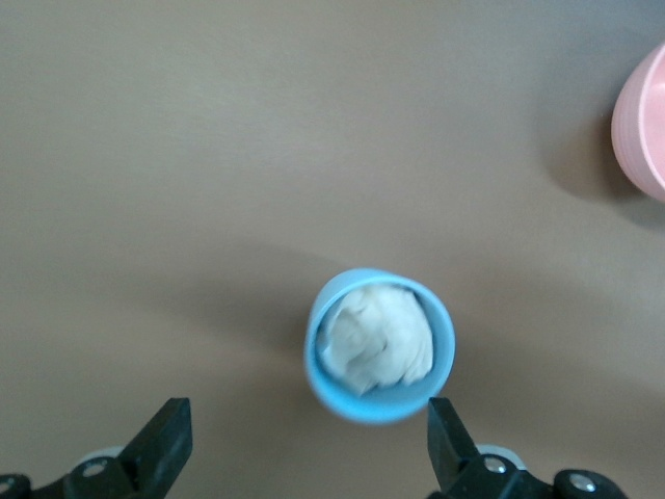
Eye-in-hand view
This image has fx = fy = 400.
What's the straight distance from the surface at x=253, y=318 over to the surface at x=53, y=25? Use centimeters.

24.4

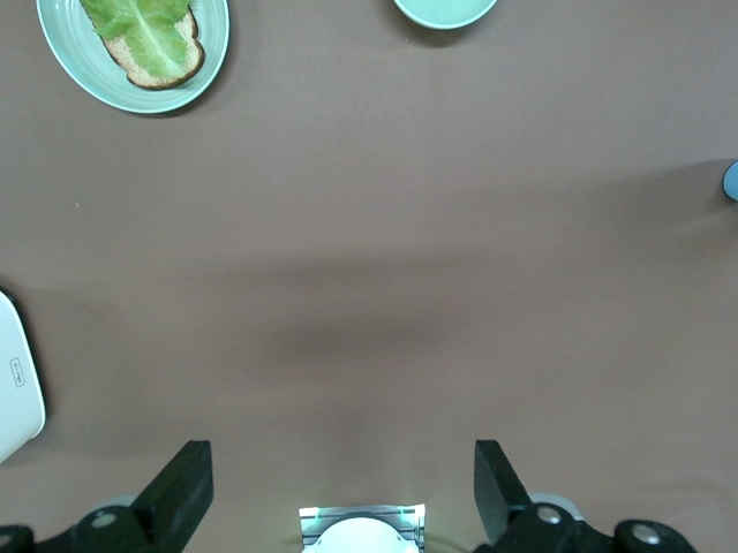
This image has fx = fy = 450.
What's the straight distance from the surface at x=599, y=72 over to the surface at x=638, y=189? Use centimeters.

15.7

